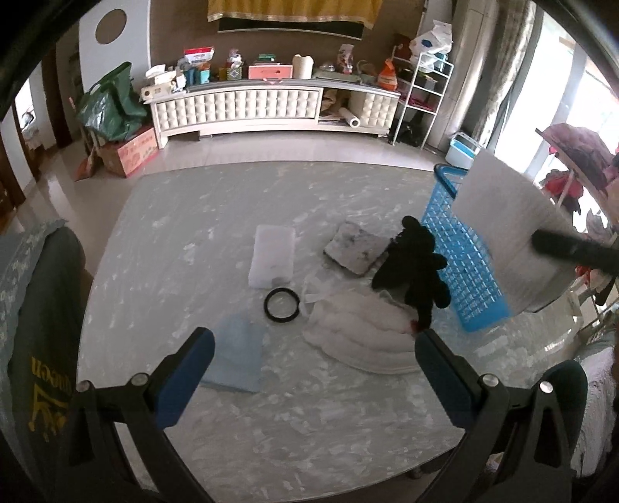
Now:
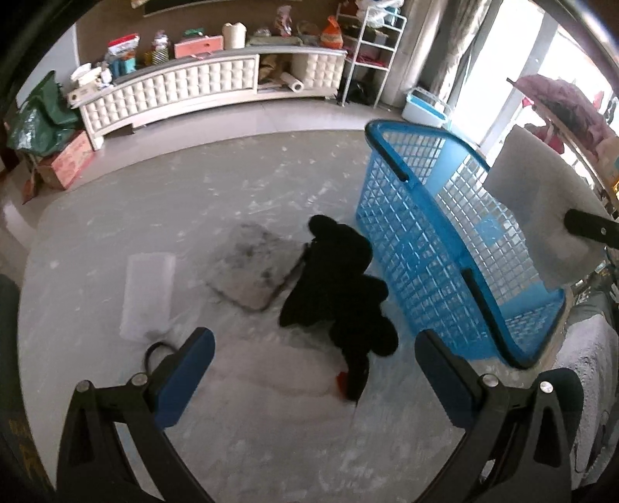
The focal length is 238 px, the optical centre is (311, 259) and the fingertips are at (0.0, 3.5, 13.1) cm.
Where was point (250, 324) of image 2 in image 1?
[352, 284]
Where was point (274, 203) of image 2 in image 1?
[362, 212]
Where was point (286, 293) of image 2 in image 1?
[375, 270]
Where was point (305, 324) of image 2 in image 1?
[389, 288]
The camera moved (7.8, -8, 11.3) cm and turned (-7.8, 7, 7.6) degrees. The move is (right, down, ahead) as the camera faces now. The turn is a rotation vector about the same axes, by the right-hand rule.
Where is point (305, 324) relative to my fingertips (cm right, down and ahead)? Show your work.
In image 1: (389, 288)
Lens distortion: small
Without the rotation = (389, 288) rotated by (7.8, -7, -7.6) degrees = (359, 247)
Disparity in y = 247 - 324 = -77 px
Pixels from centre = 247 - 259 = -12 px
Depth = (focal length · move down - pixels from centre · move ahead) / disparity = (238 · (-8) - (-12) · 11.3) / (-77) = (-1904 - (-135.6)) / (-77) = -1768.4 / (-77) = 23.0 cm
Right of the camera = (x - centre x) · depth / focal length = (305 - 311) · 23.0 / 238 = -0.6 cm
Down from the camera = (y - centre y) · depth / focal length = (324 - 259) · 23.0 / 238 = 6.3 cm
From the fingertips = (right, down, depth) - fingertips = (-0.6, 6.3, 23.0) - (0.0, 3.5, 13.1) = (-0.6, 2.8, 9.9) cm
Is that point where the fingertips would close? no
